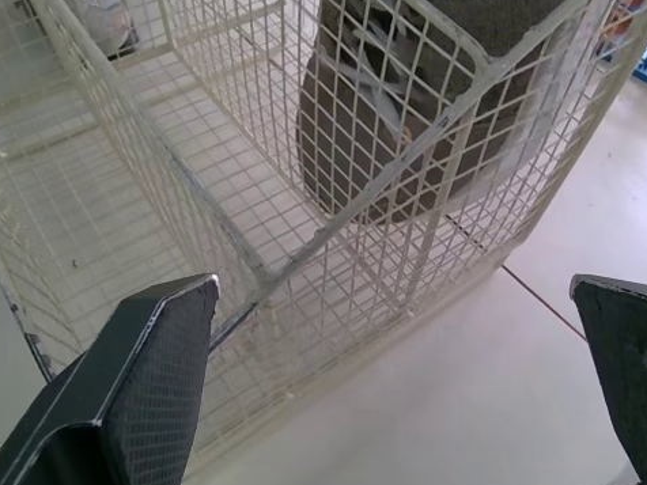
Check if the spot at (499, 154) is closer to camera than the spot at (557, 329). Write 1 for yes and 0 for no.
1
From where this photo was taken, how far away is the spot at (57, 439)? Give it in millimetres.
58
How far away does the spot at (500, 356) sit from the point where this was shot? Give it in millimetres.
292
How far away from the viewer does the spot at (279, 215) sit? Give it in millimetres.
334
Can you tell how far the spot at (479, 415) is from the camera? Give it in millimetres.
272
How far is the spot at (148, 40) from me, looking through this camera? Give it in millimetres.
395
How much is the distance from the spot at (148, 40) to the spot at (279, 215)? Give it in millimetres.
172
